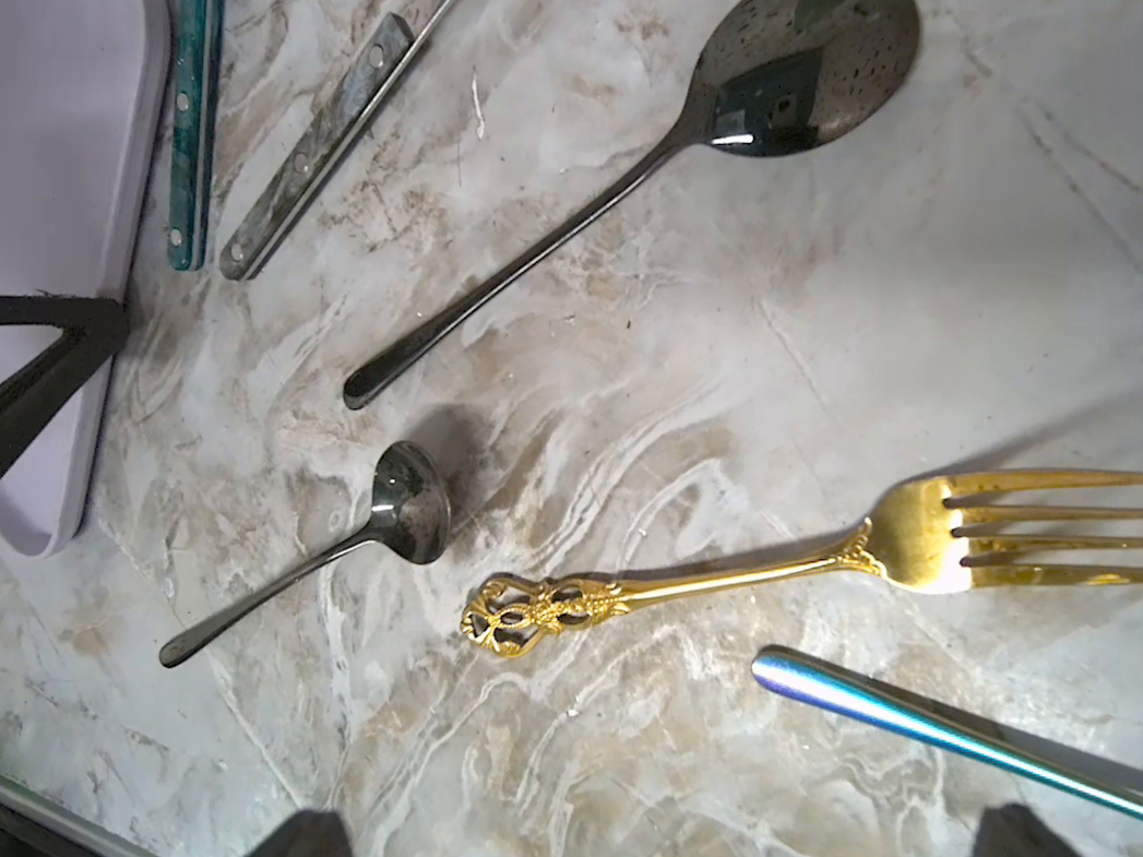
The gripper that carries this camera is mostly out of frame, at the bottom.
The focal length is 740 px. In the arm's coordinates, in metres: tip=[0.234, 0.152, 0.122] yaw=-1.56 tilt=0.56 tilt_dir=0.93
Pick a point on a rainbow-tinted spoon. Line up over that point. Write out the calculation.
Rainbow-tinted spoon: pixel (1107, 781)
Where the gripper would land: (860, 585)
Offset right in the picture: about 0.059 m
Offset up in the picture: about -0.036 m
Picture right, in the arm's axes = (cos(yaw), sin(yaw)) = (cos(-1.56), sin(-1.56)) = (0.011, -1.000)
Picture up, in the arm's axes = (-sin(yaw), cos(yaw)) = (1.000, 0.011)
Move = offset right * picture right + offset up * picture up = 0.059 * (0.011, -1.000) + (-0.036) * (1.000, 0.011) = (-0.035, -0.059) m
Goal = tip + move = (0.234, 0.152) + (-0.035, -0.059) = (0.199, 0.093) m
Length of the move = sqrt((-0.035)^2 + (-0.059)^2) = 0.069 m
Lined up to begin with (within 0.02 m)? 0.069 >= 0.02, so no
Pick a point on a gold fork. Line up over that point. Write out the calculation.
Gold fork: pixel (902, 544)
Where the gripper would land: (860, 585)
Offset right in the picture: about 0.010 m
Offset up in the picture: about 0.013 m
Picture right, in the arm's axes = (cos(yaw), sin(yaw)) = (cos(-1.56), sin(-1.56)) = (0.011, -1.000)
Picture up, in the arm's axes = (-sin(yaw), cos(yaw)) = (1.000, 0.011)
Move = offset right * picture right + offset up * picture up = 0.010 * (0.011, -1.000) + 0.013 * (1.000, 0.011) = (0.013, -0.010) m
Goal = tip + move = (0.234, 0.152) + (0.013, -0.010) = (0.247, 0.142) m
Length of the move = sqrt(0.013^2 + (-0.010)^2) = 0.016 m
Lined up to begin with (within 0.02 m)? 0.016 < 0.02, so yes
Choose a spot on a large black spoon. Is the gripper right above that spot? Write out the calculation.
Large black spoon: pixel (723, 116)
Where the gripper would land: (860, 585)
Offset right in the picture: about -0.037 m
Offset up in the picture: about 0.112 m
Picture right, in the arm's axes = (cos(yaw), sin(yaw)) = (cos(-1.56), sin(-1.56)) = (0.011, -1.000)
Picture up, in the arm's axes = (-sin(yaw), cos(yaw)) = (1.000, 0.011)
Move = offset right * picture right + offset up * picture up = -0.037 * (0.011, -1.000) + 0.112 * (1.000, 0.011) = (0.112, 0.038) m
Goal = tip + move = (0.234, 0.152) + (0.112, 0.038) = (0.346, 0.190) m
Length of the move = sqrt(0.112^2 + 0.038^2) = 0.118 m
Lined up (within 0.02 m)? 0.118 >= 0.02, so no
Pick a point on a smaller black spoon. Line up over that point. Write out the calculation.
Smaller black spoon: pixel (404, 501)
Where the gripper would land: (860, 585)
Offset right in the picture: about -0.138 m
Offset up in the picture: about 0.011 m
Picture right, in the arm's axes = (cos(yaw), sin(yaw)) = (cos(-1.56), sin(-1.56)) = (0.011, -1.000)
Picture up, in the arm's axes = (-sin(yaw), cos(yaw)) = (1.000, 0.011)
Move = offset right * picture right + offset up * picture up = -0.138 * (0.011, -1.000) + 0.011 * (1.000, 0.011) = (0.009, 0.138) m
Goal = tip + move = (0.234, 0.152) + (0.009, 0.138) = (0.243, 0.290) m
Length of the move = sqrt(0.009^2 + 0.138^2) = 0.138 m
Lined up to begin with (within 0.02 m)? 0.138 >= 0.02, so no
